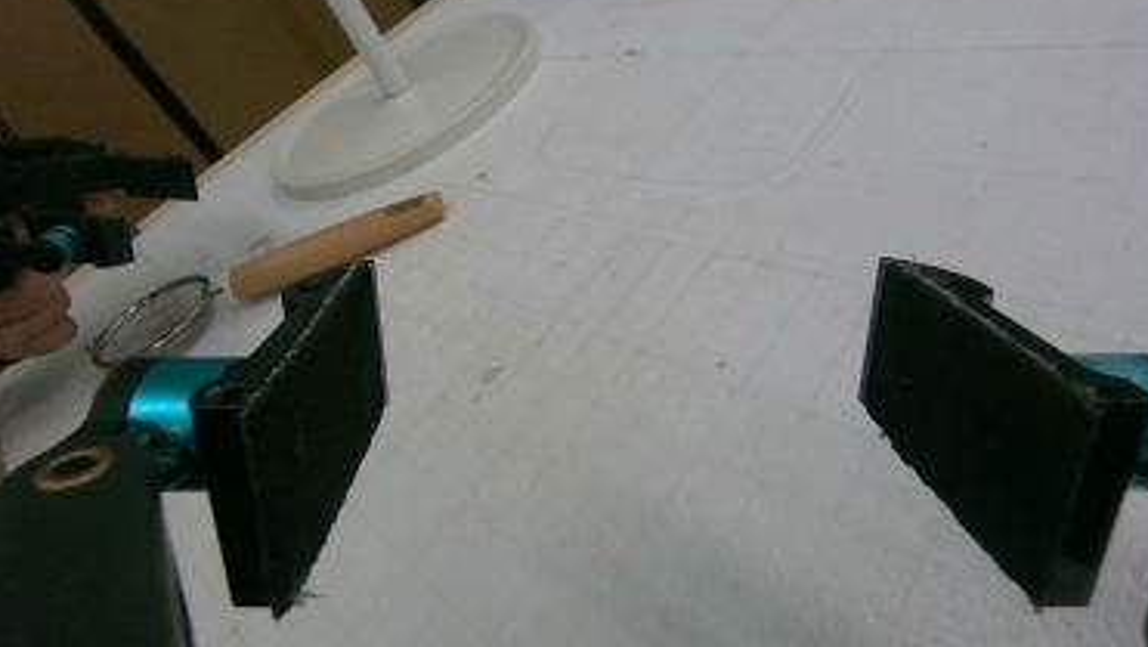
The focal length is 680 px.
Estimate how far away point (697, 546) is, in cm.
16.6
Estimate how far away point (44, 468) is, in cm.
6.1
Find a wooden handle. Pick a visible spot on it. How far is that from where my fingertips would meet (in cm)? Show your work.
Where the fingertips would meet: at (606, 314), depth ≈ 11.2 cm
Wooden handle: at (379, 227), depth ≈ 33.6 cm
Forward = object depth − fingertip depth = 33.6 − 11.2 = 22.4 cm
Right of the fingertips ≈ -9.6 cm
Down from the fingertips ≈ -3.0 cm
Straight-line distance = √(forward² + right² + down²) = √(22.4² + (-9.6)² + (-3.0)²) = 24.6 cm
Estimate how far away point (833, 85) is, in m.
0.285
